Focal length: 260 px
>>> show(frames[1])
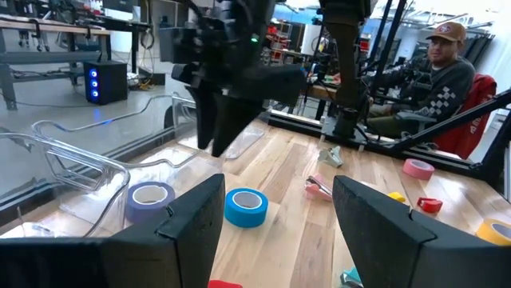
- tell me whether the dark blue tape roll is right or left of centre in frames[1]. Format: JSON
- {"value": "left"}
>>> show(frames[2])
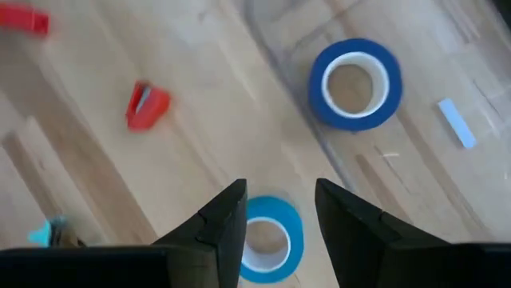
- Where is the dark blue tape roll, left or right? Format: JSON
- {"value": "right"}
